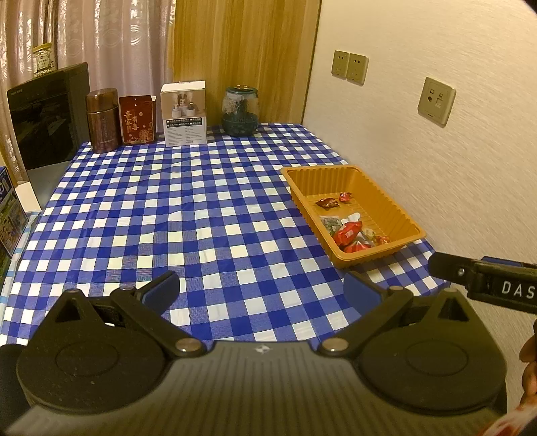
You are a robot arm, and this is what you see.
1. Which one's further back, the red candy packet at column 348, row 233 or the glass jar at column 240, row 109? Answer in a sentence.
Of the red candy packet at column 348, row 233 and the glass jar at column 240, row 109, the more remote from the camera is the glass jar.
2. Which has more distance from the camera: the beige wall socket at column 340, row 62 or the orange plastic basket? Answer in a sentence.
Comparing the beige wall socket at column 340, row 62 and the orange plastic basket, the more distant object is the beige wall socket.
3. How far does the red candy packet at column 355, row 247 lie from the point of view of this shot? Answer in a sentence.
Measured from the camera, the red candy packet at column 355, row 247 is 0.411 meters away.
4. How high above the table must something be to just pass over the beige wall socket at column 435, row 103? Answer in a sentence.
The top of the beige wall socket at column 435, row 103 is 0.334 meters above the table.
